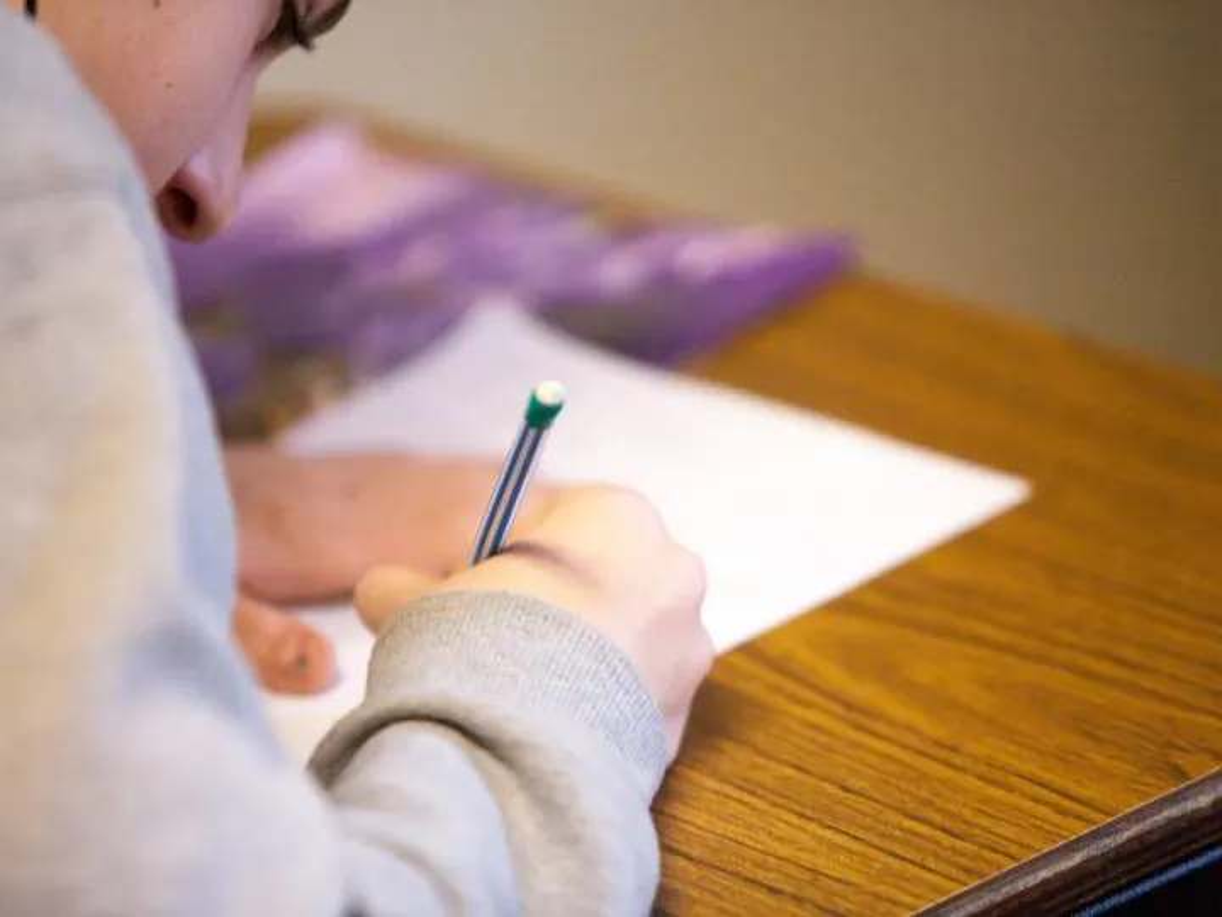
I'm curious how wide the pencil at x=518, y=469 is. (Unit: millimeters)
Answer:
8 mm
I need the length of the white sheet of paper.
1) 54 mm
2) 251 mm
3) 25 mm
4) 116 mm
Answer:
2
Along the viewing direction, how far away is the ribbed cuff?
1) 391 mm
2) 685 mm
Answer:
2
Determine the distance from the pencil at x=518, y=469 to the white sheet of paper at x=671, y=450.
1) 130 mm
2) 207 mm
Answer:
2
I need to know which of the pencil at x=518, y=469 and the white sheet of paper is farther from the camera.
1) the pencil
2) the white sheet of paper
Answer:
2
